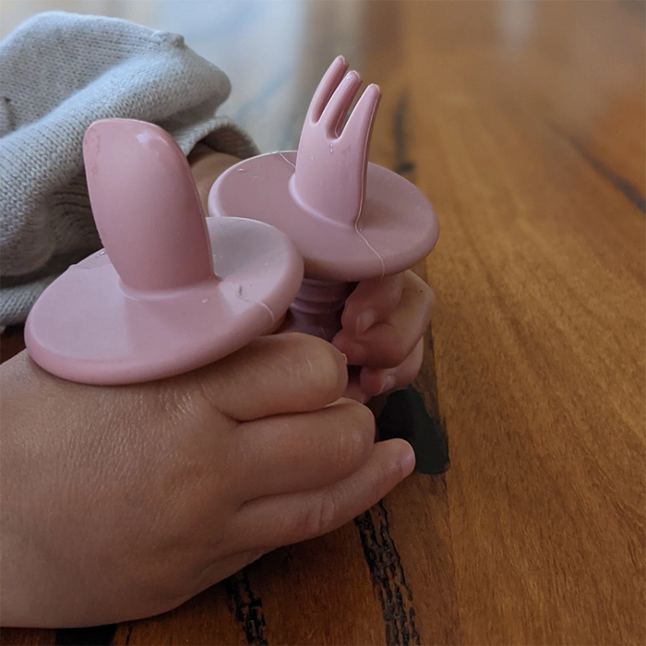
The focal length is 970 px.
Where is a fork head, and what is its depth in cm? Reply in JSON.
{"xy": [336, 147], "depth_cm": 19.7}
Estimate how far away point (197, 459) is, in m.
0.180
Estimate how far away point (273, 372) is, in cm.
18.6
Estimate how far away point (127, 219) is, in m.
0.169
